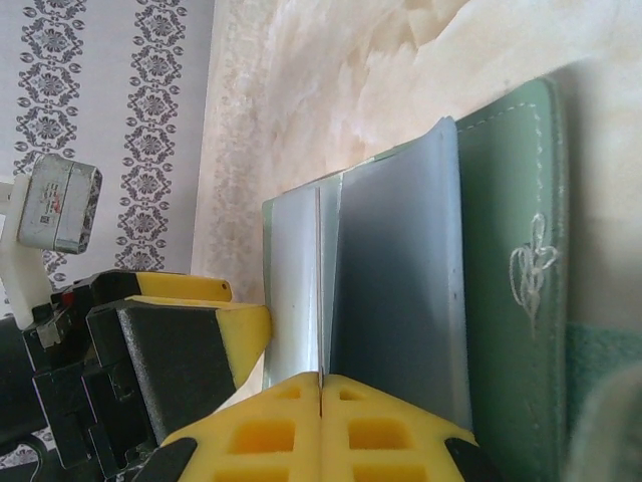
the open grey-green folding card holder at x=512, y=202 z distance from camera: 7.2 cm.
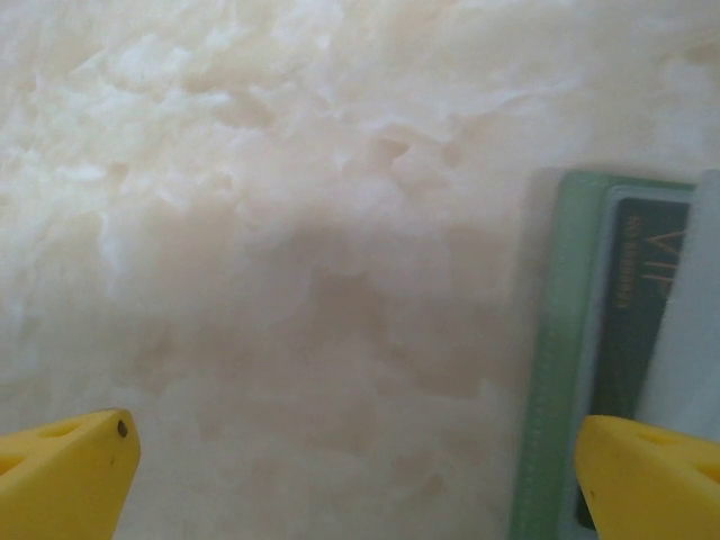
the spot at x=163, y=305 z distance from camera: 17.0 cm.
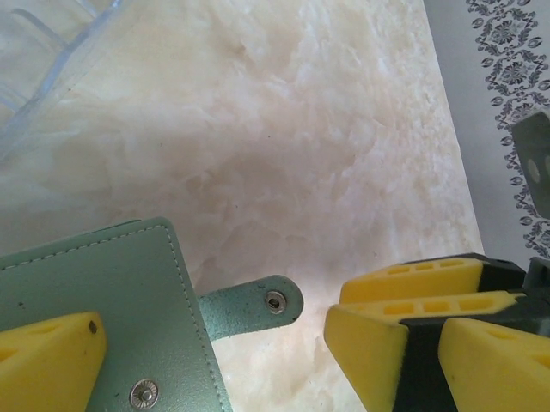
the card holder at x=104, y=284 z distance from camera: 10.6 cm.
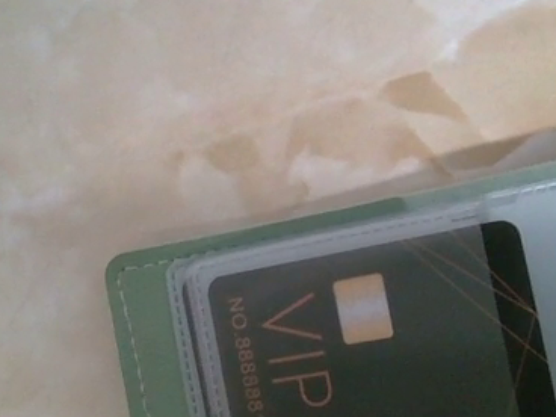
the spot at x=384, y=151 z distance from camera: 11.4 cm.
